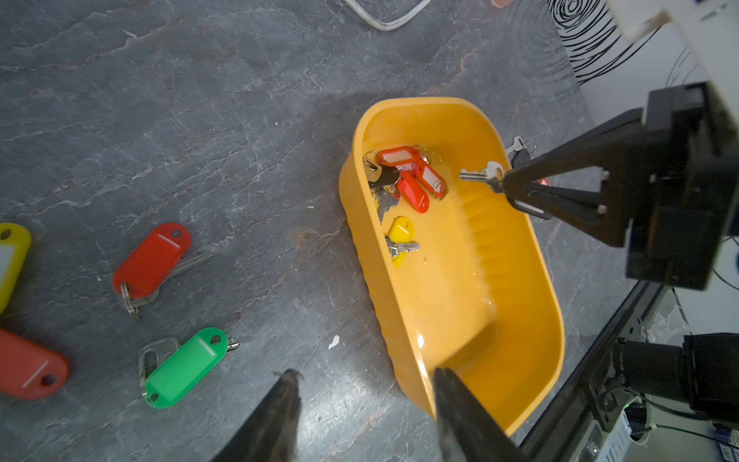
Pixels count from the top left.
the point at (148, 359) observed depth = 15.5cm.
nearer of the point at (178, 237) and the point at (609, 304) = The point at (178, 237).
distance the point at (178, 237) to the point at (609, 304) = 57.7cm.
camera depth of the point at (385, 195) = 24.8cm.
camera range to the point at (353, 52) = 27.1cm.
